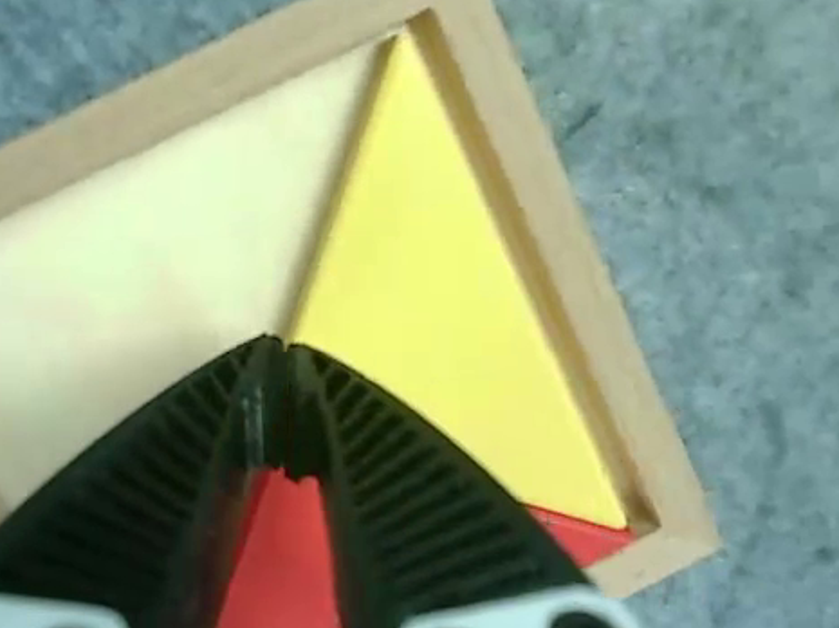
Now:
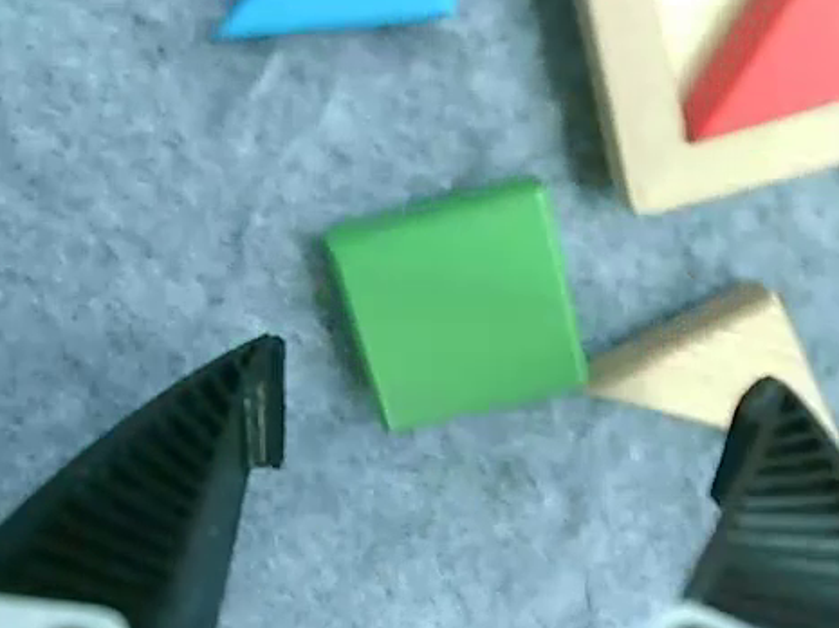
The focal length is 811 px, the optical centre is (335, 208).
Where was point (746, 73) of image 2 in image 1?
out of view
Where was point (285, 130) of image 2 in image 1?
out of view
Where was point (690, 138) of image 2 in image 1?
out of view
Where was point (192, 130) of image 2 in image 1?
out of view
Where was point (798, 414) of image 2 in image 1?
on the gripper
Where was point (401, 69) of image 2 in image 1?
out of view
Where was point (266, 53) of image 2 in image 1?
out of view
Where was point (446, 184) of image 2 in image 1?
out of view
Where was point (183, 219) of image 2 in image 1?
out of view
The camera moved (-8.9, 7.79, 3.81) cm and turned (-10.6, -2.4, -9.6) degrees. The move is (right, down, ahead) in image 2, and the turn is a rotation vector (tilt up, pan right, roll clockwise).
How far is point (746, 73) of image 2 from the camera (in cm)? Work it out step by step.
Match in image 1: out of view, so can't triangulate
Estimated depth: about 12.0 cm
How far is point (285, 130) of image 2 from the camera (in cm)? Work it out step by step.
Match in image 1: out of view, so can't triangulate
Estimated depth: about 13.1 cm
